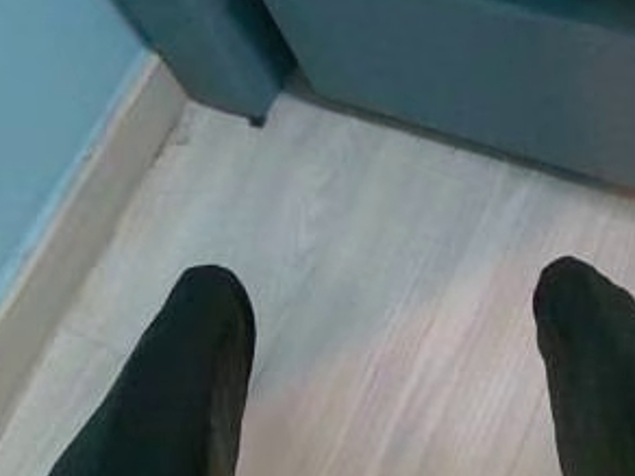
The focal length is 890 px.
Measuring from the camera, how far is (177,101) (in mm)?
723

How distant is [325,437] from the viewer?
24.41 inches

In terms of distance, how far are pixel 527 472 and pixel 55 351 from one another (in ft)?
1.198

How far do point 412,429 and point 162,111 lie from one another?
0.317 metres

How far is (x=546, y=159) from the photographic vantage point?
1.958ft

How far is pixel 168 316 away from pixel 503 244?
56.3 centimetres

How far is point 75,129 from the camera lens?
25.51 inches

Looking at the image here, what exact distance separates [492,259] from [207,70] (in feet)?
0.822

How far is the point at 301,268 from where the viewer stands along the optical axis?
0.672 metres

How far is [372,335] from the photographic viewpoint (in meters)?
0.637

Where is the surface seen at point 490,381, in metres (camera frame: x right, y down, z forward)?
(0.116, 0.096, 0.603)

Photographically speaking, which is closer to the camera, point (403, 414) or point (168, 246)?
point (403, 414)

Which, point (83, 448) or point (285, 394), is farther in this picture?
point (285, 394)

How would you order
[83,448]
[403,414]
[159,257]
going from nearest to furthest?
[83,448]
[403,414]
[159,257]

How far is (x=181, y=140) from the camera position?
739 mm

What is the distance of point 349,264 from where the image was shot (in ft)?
2.175

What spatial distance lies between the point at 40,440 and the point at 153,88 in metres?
0.281

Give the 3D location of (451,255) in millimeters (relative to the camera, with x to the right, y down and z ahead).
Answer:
(96, 12, 643)

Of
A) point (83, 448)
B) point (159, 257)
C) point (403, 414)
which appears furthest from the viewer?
point (159, 257)

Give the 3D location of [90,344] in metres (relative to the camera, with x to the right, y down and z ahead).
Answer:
(-0.177, 0.082, 0.698)

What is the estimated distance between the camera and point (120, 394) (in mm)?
80

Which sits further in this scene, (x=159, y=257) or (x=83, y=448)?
(x=159, y=257)

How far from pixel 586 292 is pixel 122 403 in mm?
48
